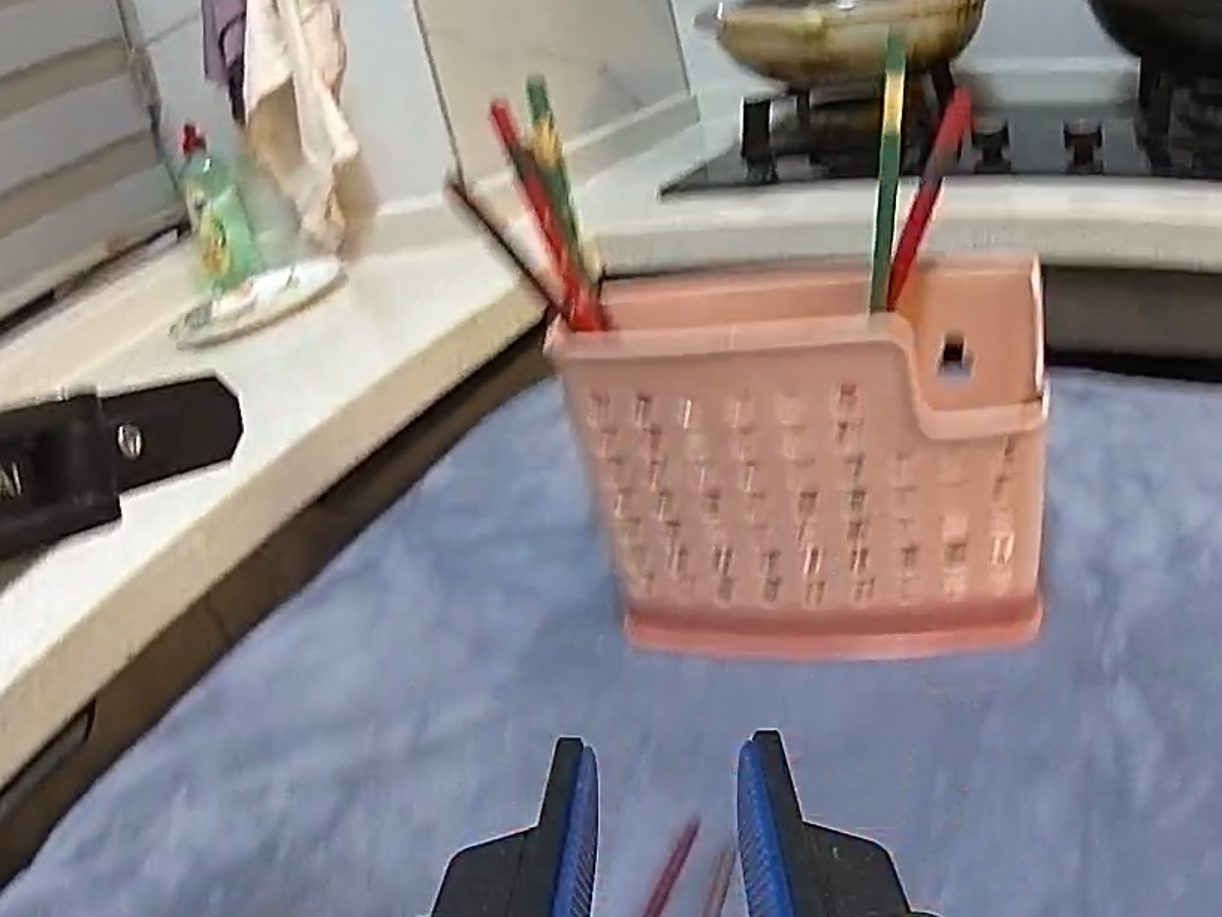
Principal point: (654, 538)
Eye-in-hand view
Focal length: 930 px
Operator: in camera coordinates (x right, y down, z forward), what is the position of the wok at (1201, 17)? use cm.
Robot: (49.6, -48.2, 64.9)
